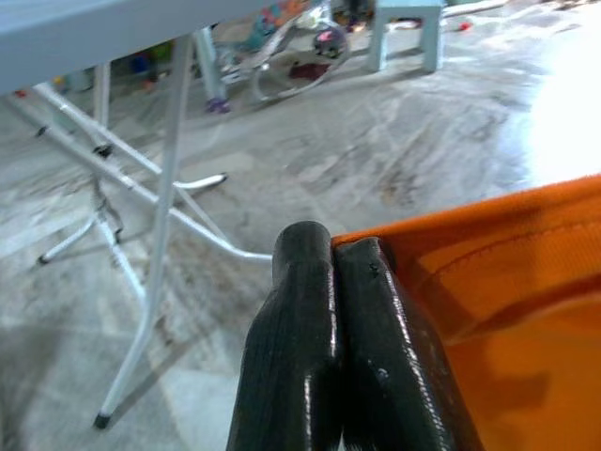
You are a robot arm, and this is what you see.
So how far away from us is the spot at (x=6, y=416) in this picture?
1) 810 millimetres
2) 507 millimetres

1

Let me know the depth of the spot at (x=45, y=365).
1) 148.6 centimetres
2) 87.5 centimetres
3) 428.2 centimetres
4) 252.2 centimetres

2

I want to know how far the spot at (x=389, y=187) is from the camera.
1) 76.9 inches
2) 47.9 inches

2

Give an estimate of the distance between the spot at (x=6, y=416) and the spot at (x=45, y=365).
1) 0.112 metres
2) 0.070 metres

1

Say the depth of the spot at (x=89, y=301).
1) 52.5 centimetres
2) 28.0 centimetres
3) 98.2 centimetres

3

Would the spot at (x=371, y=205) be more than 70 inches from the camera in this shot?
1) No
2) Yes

1

